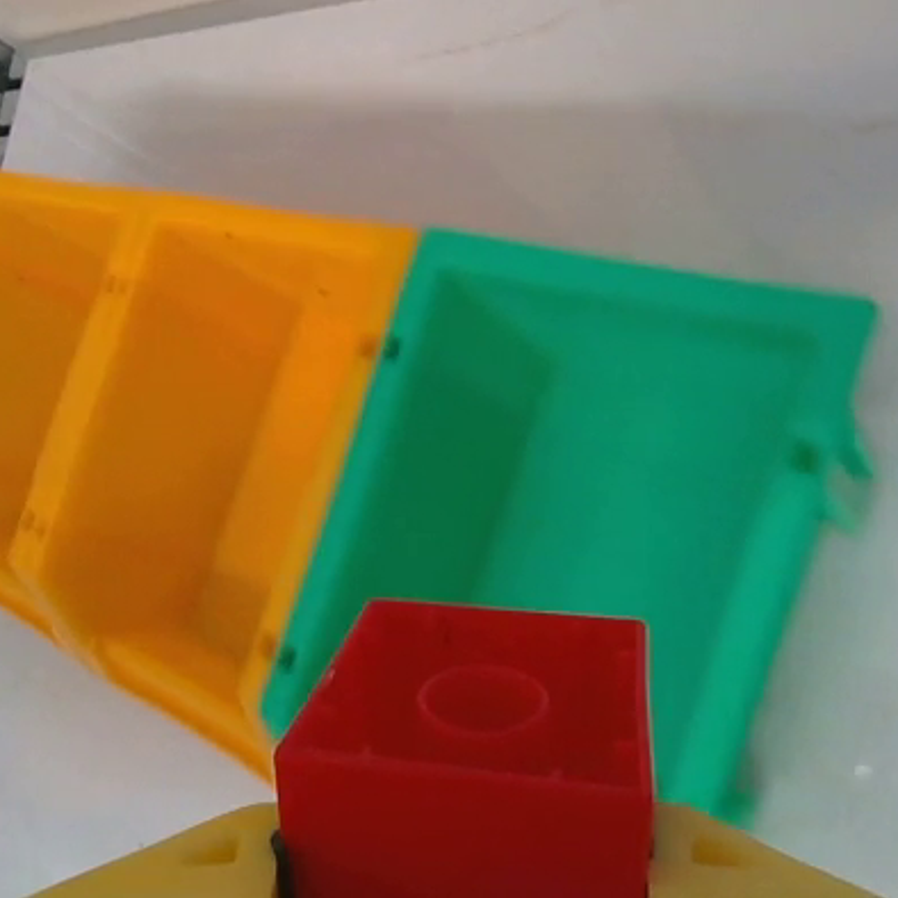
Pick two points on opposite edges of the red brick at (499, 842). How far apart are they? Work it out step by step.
Actual size ≈ 3.1 cm
Endpoints: (281, 842), (650, 842)
Apparent size = 650 - 281 = 369 px
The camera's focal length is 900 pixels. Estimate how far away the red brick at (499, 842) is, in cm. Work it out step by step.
Depth = focal length · actual size / apparent size = 900 · 3.1 / 369 = 7.6 cm
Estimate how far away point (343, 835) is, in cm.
7.4
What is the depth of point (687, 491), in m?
0.272
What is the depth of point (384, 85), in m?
0.365
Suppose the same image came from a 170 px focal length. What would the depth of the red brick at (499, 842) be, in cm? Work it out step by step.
Depth = focal length · actual size / apparent size = 170 · 3.1 / 369 = 1.4 cm
